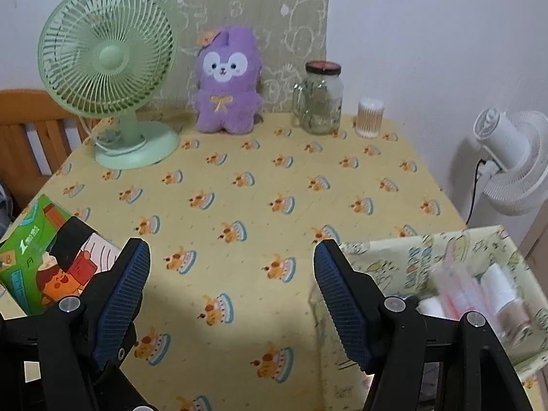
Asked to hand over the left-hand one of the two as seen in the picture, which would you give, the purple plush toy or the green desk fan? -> The green desk fan.
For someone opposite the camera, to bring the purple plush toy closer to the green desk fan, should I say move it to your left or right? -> Right.
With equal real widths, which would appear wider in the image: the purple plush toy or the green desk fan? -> The green desk fan.
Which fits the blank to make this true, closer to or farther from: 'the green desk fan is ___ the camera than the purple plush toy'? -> Closer to.
